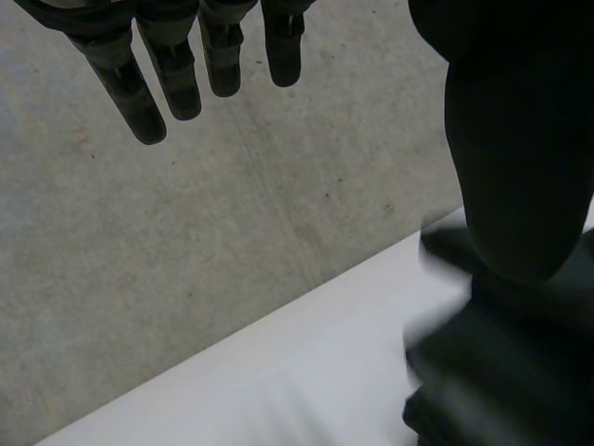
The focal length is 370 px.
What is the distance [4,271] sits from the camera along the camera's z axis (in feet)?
1.83

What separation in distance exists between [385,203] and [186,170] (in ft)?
1.30

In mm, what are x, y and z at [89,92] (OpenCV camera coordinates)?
(-328, -206, 585)

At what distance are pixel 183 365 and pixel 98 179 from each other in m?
0.34

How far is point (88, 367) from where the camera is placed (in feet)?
1.97

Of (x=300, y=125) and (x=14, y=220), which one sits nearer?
(x=14, y=220)

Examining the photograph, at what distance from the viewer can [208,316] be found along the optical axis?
65.8 centimetres

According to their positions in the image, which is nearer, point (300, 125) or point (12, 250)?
point (12, 250)

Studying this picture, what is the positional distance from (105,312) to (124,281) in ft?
0.19

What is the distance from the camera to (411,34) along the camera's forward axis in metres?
0.77

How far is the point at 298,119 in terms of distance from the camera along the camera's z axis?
0.70 m

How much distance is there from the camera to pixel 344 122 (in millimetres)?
729

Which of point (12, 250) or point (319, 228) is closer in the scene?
point (12, 250)

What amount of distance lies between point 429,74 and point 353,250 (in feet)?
1.33

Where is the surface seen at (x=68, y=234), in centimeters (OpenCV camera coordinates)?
(-36.1, 1.9, 58.4)

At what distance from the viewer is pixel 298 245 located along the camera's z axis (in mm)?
708

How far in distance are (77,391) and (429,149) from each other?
2.611ft

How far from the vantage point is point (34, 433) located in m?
0.58

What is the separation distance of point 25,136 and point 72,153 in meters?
0.07

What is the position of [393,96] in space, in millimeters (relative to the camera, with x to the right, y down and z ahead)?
(197, -259, 761)

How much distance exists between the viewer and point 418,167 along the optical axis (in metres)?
0.79
